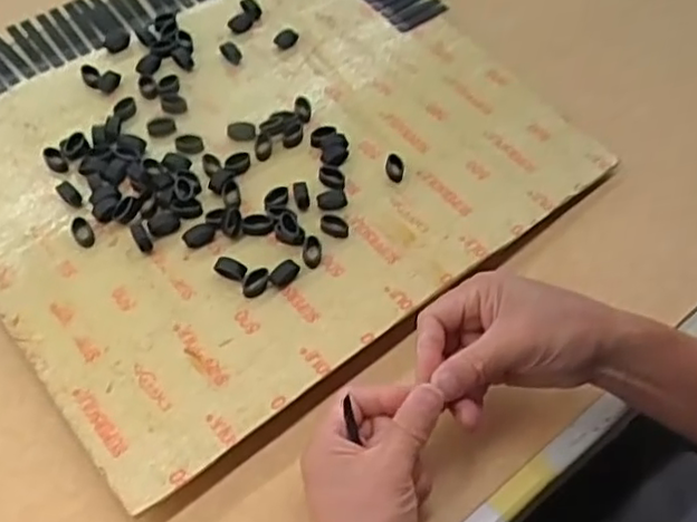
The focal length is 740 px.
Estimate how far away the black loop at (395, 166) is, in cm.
57.8
